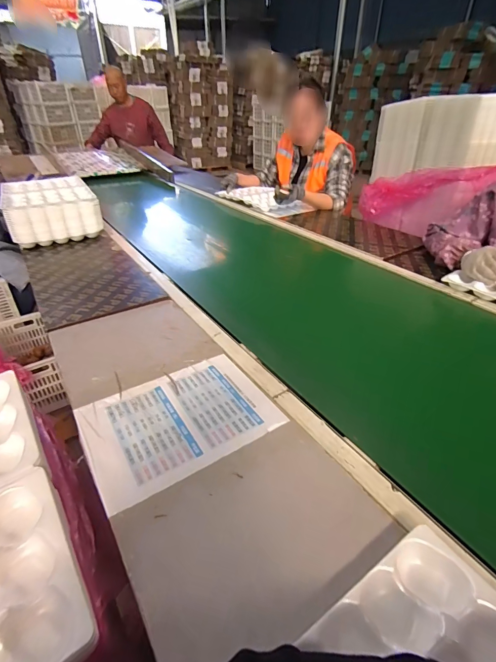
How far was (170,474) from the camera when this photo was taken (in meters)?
0.461

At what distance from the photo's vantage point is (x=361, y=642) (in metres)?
0.314

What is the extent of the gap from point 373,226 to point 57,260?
1.228 meters

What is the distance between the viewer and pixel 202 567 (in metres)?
0.379

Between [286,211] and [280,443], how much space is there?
141.9 cm

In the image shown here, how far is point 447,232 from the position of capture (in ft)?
3.709

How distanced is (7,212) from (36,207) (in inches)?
3.43

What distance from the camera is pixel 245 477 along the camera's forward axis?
46.2 cm

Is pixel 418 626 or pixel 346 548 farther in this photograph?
pixel 346 548

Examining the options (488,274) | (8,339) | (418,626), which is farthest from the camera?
(8,339)

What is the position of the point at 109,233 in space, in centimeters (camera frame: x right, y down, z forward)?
(-55.5, -38.7, 133.4)

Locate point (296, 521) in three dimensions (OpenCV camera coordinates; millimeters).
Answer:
(60, 237, 422)

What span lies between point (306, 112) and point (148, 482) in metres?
1.812

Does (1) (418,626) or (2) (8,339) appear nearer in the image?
(1) (418,626)

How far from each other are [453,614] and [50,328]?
32.58 inches

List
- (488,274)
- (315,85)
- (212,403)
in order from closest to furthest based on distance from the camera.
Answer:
(212,403) → (488,274) → (315,85)

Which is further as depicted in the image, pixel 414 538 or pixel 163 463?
pixel 163 463

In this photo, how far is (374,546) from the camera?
39.0cm

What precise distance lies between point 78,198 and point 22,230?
0.218 meters

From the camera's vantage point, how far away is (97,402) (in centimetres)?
57.1

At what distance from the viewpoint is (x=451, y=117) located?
1300 millimetres

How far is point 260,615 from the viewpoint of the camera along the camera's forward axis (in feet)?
1.115

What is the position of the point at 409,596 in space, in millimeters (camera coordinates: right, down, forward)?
(159, 263, 339)
